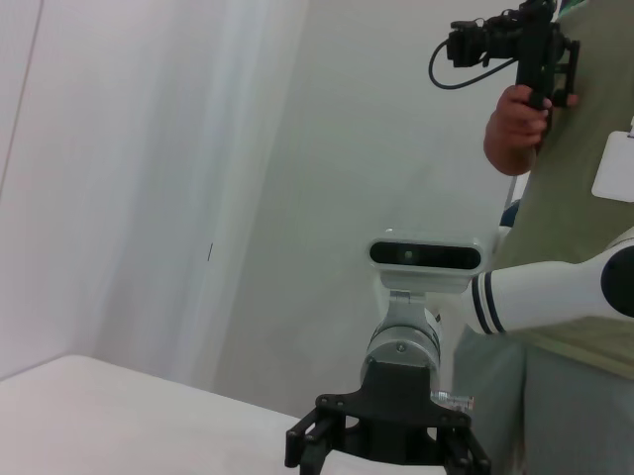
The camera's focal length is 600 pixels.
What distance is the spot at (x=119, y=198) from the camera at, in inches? Close to 33.4 in.
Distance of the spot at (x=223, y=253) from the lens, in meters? Roughly 1.415 m from the viewpoint.
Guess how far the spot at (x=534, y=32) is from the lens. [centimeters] That's 79.5 cm.
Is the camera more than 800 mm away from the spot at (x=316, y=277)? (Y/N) Y
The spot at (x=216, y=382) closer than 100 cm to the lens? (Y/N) N
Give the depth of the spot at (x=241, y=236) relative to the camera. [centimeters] Maybe 153.0 cm.
